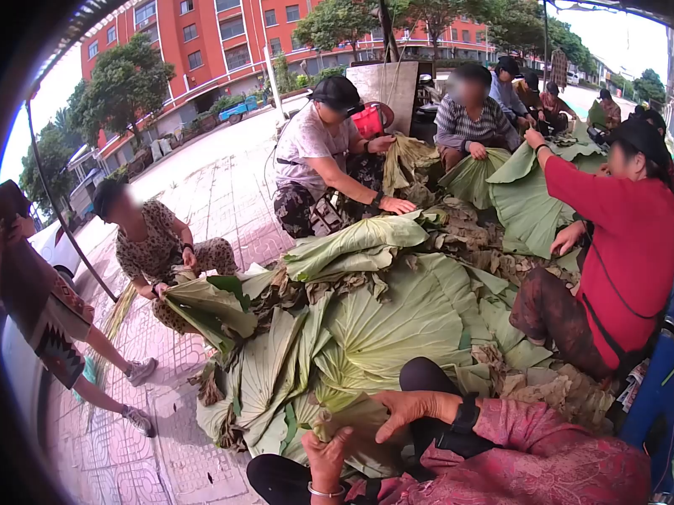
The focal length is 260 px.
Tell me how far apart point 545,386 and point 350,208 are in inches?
55.78

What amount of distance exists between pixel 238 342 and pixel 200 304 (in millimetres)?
298

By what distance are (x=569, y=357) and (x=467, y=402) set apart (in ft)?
1.805

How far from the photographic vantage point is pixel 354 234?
84.7cm

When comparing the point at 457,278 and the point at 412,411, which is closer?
the point at 412,411

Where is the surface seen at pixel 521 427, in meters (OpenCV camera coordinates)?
(0.260, 0.266, 0.245)

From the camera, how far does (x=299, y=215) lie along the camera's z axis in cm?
112.7

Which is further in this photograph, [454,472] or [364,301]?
[364,301]

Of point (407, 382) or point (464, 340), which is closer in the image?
point (407, 382)

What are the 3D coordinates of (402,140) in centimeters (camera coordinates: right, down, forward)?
(27.7, -51.0, 106.6)

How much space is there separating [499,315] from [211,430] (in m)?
1.264

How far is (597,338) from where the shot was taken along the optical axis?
41.1cm

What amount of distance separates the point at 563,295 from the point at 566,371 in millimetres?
231

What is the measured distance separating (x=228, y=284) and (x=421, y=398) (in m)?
0.635

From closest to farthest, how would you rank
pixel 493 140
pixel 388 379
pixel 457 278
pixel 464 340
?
pixel 388 379, pixel 464 340, pixel 457 278, pixel 493 140

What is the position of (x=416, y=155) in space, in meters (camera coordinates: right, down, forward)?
(0.339, -0.436, 1.048)

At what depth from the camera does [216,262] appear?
117.1cm

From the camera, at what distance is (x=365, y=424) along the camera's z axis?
0.315 m

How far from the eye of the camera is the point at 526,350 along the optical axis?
66.5cm

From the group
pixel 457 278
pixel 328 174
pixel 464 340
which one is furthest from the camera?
pixel 328 174

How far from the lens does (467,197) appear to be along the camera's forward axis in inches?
53.90

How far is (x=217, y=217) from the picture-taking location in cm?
228.5

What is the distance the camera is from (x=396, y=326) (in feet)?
2.473
